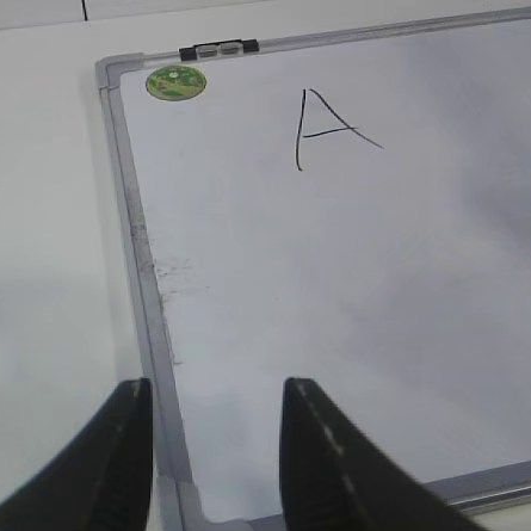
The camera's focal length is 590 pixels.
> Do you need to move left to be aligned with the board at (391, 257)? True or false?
False.
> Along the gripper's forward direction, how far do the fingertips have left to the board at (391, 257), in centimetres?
27.6 cm forward.
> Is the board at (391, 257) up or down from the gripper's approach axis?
Down.
